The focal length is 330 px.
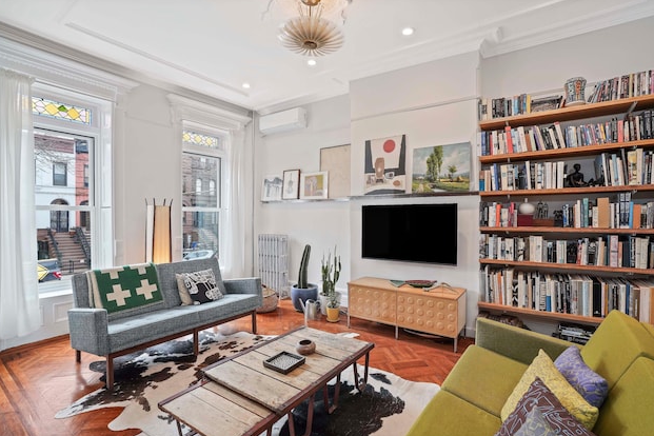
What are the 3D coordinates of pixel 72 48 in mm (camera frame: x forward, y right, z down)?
(3464, -2679, -1776)

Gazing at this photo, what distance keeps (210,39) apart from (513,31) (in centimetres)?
295

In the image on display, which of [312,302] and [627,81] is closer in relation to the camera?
[627,81]

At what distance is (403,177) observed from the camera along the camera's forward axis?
3808 mm

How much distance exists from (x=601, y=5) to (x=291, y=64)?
9.62ft

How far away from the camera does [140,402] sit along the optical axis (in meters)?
2.27

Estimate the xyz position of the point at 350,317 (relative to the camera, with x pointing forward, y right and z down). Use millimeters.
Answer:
(3911, 273, 1178)

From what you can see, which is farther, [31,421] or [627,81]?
[627,81]

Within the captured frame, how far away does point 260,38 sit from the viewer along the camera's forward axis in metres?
3.27

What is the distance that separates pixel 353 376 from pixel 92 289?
7.75 feet

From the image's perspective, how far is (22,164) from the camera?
3.15 metres

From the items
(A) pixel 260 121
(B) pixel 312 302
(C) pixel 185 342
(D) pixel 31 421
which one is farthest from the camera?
(A) pixel 260 121

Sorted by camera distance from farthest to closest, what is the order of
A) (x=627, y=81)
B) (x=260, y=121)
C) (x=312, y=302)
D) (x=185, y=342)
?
1. (x=260, y=121)
2. (x=312, y=302)
3. (x=185, y=342)
4. (x=627, y=81)

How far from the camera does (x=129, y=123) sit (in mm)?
4029

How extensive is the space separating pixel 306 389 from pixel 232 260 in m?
3.75

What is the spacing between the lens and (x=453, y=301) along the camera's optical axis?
3.13 metres

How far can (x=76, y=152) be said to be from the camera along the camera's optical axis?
3785mm

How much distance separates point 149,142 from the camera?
13.9 feet

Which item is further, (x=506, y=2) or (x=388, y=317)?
(x=388, y=317)

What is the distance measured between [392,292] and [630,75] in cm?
275

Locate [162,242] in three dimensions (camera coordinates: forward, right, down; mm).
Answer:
(4036, -2012, 304)

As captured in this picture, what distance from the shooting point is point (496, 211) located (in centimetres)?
323

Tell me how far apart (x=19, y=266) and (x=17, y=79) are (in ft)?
5.83
